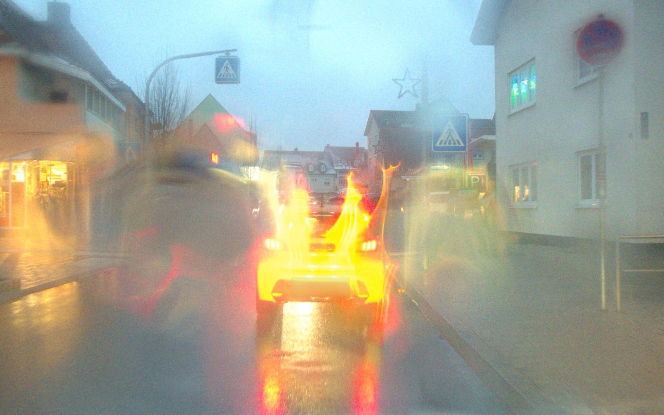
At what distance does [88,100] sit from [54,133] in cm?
189

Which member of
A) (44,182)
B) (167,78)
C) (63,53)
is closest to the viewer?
(167,78)

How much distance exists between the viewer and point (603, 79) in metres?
13.7

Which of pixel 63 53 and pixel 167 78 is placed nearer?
pixel 167 78

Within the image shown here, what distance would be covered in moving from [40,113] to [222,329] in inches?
835

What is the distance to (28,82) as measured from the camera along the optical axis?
86.5ft

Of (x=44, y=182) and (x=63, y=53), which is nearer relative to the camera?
(x=44, y=182)

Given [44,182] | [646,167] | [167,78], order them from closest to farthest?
[646,167], [167,78], [44,182]

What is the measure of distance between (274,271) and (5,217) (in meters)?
21.6

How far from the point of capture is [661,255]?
12373mm

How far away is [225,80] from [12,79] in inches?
438

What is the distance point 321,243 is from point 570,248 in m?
9.53

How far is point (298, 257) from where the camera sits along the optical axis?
768 cm

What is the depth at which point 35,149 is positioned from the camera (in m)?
25.1

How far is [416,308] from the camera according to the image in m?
9.07

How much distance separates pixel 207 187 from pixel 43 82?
57.6 feet

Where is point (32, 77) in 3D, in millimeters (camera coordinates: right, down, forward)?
(-13066, -5422, 26996)

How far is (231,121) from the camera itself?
251 ft

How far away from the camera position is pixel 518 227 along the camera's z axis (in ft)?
61.9

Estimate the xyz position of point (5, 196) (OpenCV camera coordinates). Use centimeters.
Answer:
(-1328, -41, 2522)

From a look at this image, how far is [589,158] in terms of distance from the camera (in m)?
14.9

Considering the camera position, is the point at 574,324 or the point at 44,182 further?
the point at 44,182

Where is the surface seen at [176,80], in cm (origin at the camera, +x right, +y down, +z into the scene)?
(-603, -468, 2400)
